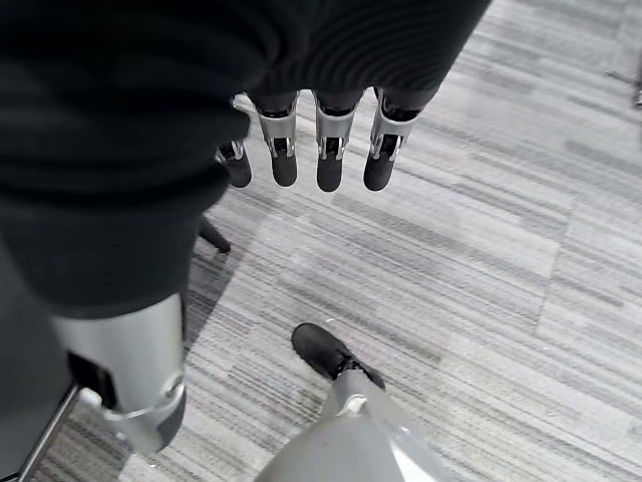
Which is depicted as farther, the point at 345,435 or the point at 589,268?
the point at 589,268

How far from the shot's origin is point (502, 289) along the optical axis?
58.2cm

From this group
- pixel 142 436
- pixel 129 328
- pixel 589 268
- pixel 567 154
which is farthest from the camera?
pixel 567 154

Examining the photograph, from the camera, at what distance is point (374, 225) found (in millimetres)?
634

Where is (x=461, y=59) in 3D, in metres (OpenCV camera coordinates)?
(0.358, -0.452, 0.726)

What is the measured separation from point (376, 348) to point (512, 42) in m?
0.763

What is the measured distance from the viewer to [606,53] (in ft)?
2.313

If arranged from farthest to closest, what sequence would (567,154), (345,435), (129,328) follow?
(567,154) → (345,435) → (129,328)

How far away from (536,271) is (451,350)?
220 millimetres

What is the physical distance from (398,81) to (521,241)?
0.651 metres

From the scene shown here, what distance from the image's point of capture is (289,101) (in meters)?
0.137

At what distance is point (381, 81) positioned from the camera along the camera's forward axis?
0.260 feet

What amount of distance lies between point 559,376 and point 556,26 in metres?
0.782

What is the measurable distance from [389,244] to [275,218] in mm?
238

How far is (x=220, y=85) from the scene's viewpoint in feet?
0.171

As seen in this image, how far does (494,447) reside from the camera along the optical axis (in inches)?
20.25

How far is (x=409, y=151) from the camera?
2.212ft

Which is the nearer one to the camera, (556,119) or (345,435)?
(345,435)

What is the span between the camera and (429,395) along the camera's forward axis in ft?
1.778

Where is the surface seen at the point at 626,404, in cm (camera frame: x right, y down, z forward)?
(53.3, 24.4, 51.8)

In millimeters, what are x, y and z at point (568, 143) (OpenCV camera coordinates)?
(542, -235, 653)

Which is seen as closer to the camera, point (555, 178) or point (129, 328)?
point (129, 328)

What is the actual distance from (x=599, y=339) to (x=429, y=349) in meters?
0.291
